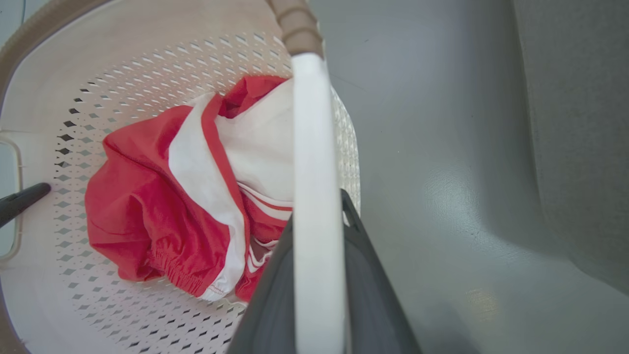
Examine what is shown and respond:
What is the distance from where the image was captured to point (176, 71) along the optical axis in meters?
0.161

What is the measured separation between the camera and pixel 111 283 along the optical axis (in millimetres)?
189

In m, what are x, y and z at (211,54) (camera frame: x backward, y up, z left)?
(-0.154, 0.079, 0.066)

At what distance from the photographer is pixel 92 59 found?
0.454 ft

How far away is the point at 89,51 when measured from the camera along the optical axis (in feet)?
0.445

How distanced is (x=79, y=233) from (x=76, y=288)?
0.136 ft

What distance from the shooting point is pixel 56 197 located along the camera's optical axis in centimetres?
17.1

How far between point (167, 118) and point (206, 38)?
0.066 metres

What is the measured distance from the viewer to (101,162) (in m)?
0.187

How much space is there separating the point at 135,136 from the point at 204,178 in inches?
2.45

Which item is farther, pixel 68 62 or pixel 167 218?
pixel 167 218

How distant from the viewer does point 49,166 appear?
164 millimetres

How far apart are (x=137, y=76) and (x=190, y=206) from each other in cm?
9.8

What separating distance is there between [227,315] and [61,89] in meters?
0.194

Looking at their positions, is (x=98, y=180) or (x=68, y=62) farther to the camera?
(x=98, y=180)

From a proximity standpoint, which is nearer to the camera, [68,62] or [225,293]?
[68,62]

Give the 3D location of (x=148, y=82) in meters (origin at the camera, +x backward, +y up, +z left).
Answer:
(-0.166, 0.066, 0.116)

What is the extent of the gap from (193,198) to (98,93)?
96 millimetres

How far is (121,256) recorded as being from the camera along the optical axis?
18.2 centimetres

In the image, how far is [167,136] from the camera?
0.573ft

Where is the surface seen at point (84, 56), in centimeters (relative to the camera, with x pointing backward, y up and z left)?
(-13.6, 7.1, 13.7)
